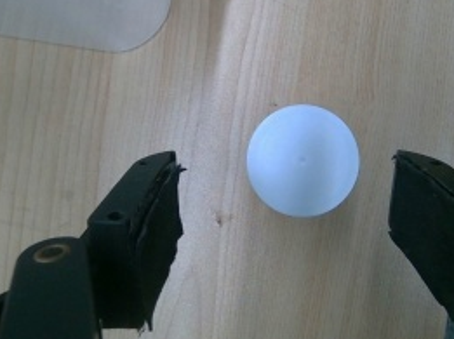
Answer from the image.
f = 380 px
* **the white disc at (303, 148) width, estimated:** 3.9 centimetres
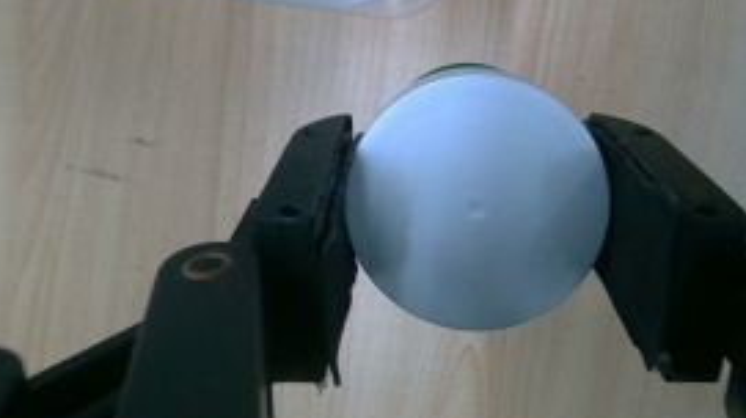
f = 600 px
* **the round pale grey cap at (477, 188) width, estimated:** 3.9 centimetres
